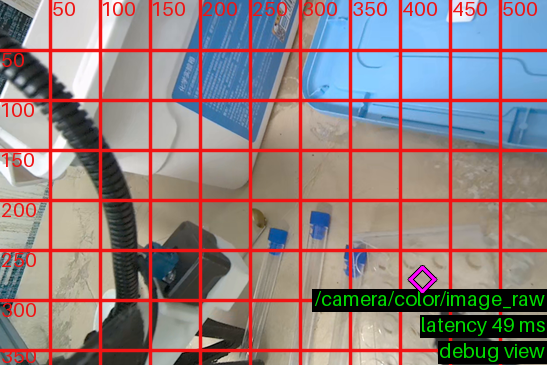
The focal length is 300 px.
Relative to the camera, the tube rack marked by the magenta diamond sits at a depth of 20.0 centimeters.
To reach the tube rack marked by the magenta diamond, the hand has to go right.
